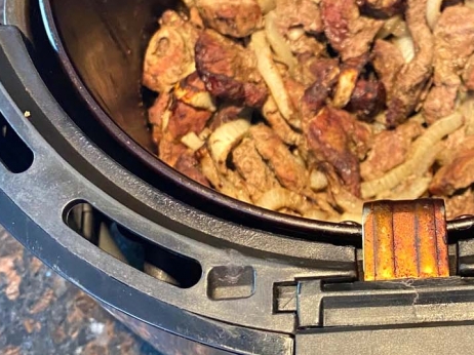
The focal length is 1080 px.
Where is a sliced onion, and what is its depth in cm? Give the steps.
Location: (416, 157)
Edges: (365, 199), (462, 115)
Span in pixels = sqrt((462 - 365)^2 + (199 - 115)^2) = 128 px
Actual span ≈ 4.0 cm
Distance from the camera = focal length * actual span / span in pixels = 1080 * 4.0 / 128 = 33.8 cm
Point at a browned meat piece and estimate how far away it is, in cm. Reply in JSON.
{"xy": [423, 49], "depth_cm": 35.5}
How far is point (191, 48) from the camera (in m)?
0.355
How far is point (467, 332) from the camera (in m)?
0.221
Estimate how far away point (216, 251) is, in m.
0.235
